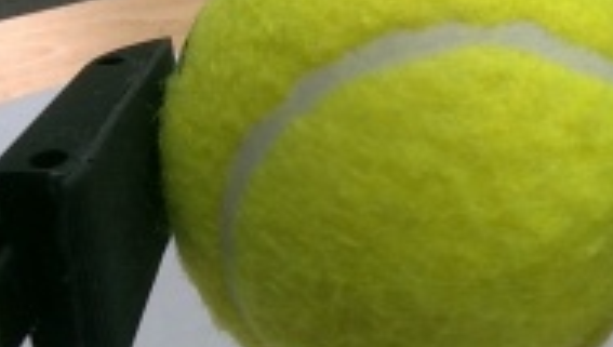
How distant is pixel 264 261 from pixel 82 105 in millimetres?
31

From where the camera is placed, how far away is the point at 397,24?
77 millimetres

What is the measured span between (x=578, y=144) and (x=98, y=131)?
0.06m

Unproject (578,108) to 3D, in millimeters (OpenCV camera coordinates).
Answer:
(30, -7, 76)

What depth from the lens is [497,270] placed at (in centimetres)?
7.6

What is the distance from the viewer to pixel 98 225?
8.1 centimetres

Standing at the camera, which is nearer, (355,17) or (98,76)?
(355,17)

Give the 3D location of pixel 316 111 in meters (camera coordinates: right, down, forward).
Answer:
(0.001, -0.007, 0.078)

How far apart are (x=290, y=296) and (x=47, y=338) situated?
0.03 m

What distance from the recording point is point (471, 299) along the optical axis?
0.252 ft

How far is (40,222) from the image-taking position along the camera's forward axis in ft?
0.26

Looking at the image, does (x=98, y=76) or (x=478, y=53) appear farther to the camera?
(x=98, y=76)

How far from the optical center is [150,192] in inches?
3.91

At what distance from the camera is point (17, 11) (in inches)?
66.38

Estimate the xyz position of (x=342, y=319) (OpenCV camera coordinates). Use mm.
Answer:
(4, 17, 82)

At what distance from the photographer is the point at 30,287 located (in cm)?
8.2

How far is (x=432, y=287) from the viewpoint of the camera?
0.252 ft

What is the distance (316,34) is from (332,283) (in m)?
0.03
